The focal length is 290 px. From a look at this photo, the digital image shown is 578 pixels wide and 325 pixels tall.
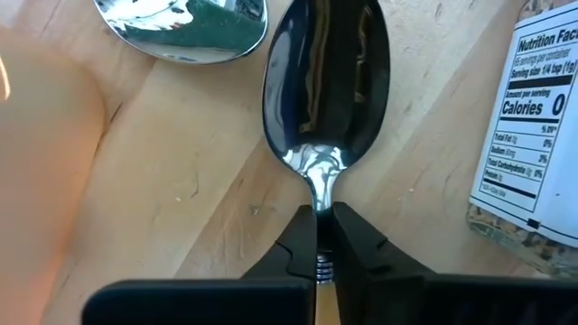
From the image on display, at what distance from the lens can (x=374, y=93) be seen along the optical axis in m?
0.09

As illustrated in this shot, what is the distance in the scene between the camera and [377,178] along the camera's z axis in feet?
0.35

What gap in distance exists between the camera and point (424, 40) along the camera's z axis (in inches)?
3.84

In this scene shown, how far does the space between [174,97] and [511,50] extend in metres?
0.11

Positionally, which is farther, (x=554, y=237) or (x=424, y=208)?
(x=424, y=208)

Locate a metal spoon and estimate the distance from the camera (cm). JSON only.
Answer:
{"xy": [326, 81], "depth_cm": 9.2}

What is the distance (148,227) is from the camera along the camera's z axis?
0.346ft

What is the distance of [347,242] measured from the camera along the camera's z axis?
0.243 ft

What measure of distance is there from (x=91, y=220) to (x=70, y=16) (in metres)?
0.07

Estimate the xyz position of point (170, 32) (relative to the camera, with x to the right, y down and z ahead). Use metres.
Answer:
(-0.037, -0.041, 0.089)

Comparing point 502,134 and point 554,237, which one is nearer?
point 554,237

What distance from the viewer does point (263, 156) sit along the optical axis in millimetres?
103

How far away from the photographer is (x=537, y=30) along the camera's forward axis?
86mm

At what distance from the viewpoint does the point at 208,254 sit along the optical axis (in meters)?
0.11

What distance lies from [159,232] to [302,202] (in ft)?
0.17

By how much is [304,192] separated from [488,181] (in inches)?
2.43

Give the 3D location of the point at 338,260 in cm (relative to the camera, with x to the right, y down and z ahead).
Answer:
(1.3, 2.6, 8.1)

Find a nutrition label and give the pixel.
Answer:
(533, 135)
